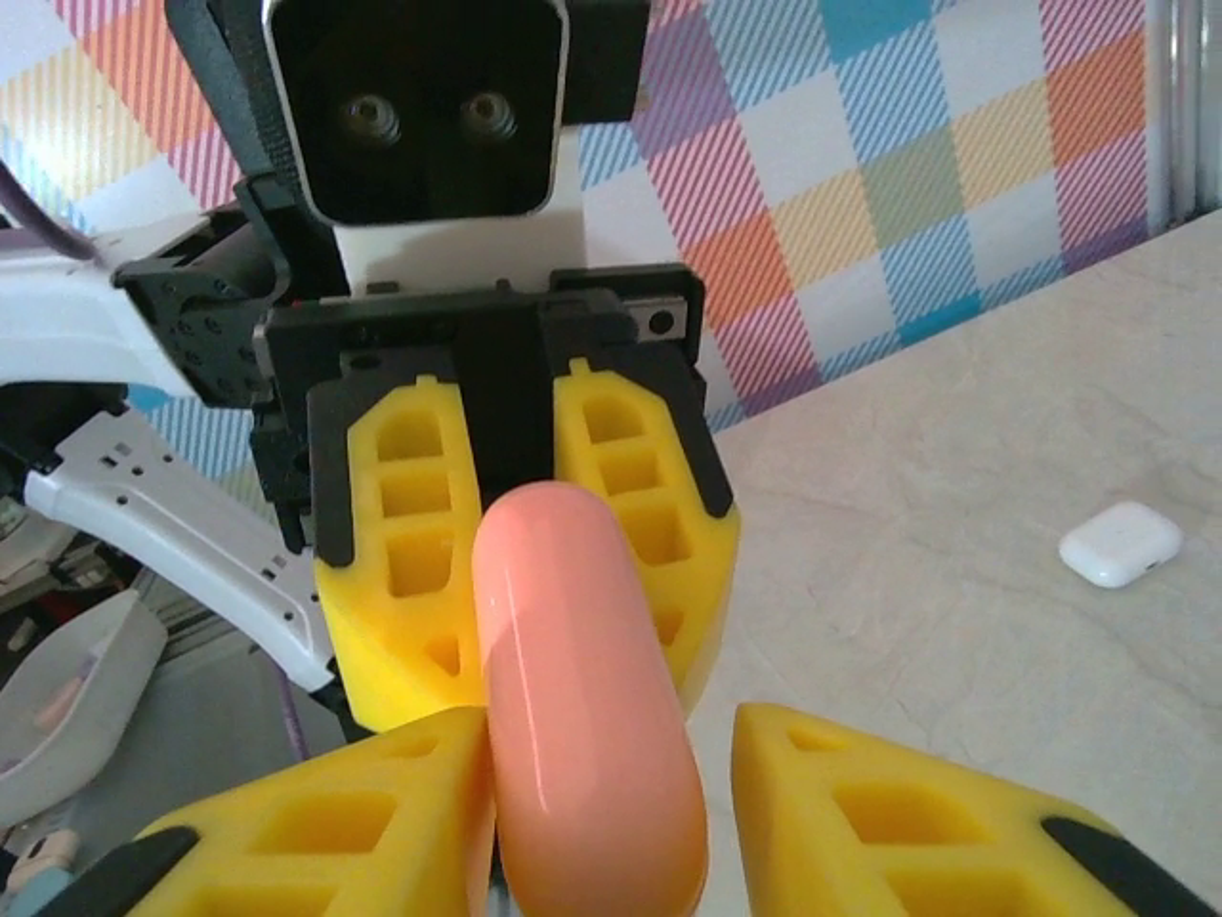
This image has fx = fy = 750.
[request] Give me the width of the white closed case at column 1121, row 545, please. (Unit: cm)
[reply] approx. 5.9 centimetres
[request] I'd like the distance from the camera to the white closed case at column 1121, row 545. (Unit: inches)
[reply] approx. 17.2 inches
